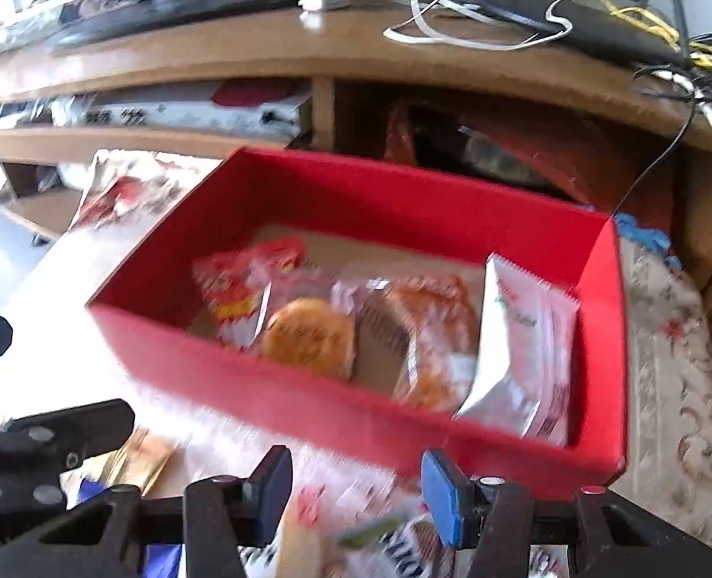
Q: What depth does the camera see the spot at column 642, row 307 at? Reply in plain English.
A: The z-distance from the camera to the spot at column 642, row 307 is 31.0 centimetres.
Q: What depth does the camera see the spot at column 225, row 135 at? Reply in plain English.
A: The z-distance from the camera to the spot at column 225, row 135 is 41.0 centimetres.
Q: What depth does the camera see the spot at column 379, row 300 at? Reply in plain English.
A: The z-distance from the camera to the spot at column 379, row 300 is 27.2 centimetres.
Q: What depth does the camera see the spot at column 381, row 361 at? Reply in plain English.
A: The z-distance from the camera to the spot at column 381, row 361 is 28.4 centimetres.
